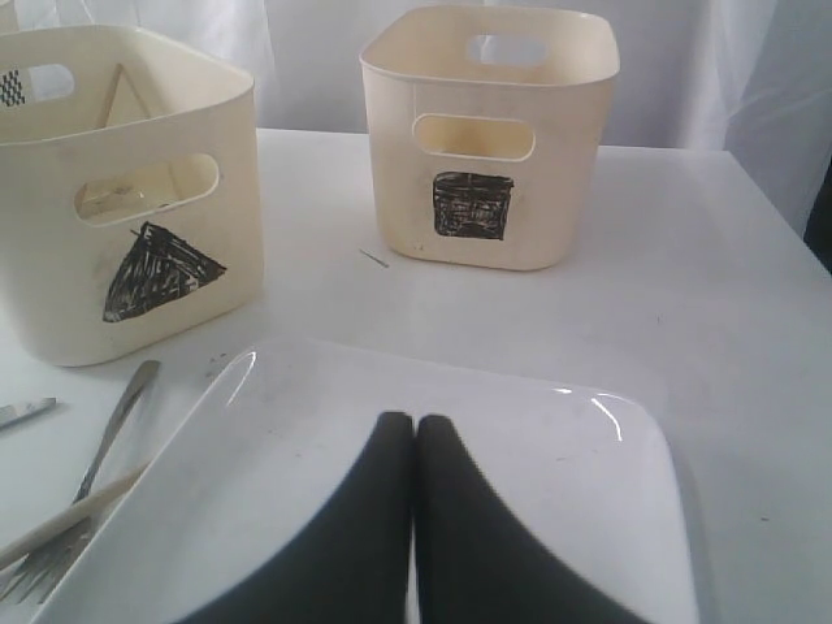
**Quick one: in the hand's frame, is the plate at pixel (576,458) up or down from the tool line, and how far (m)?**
It's 0.144 meters down in the gripper's frame.

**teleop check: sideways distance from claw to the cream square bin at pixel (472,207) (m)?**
Looks like 0.050 meters to the right.

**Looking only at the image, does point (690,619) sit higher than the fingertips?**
No.

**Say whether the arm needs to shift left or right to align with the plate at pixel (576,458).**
Looks like right.

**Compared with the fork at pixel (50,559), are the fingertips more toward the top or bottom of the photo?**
The fingertips are closer to the top edge than the fork at pixel (50,559).

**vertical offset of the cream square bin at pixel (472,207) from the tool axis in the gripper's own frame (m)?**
It's 0.044 meters down.

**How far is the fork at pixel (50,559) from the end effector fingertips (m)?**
I'd put it at 0.274 meters.

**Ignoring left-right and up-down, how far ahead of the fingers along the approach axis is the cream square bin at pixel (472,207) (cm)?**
Still 38.3 centimeters.

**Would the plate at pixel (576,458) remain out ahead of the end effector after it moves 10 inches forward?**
No.

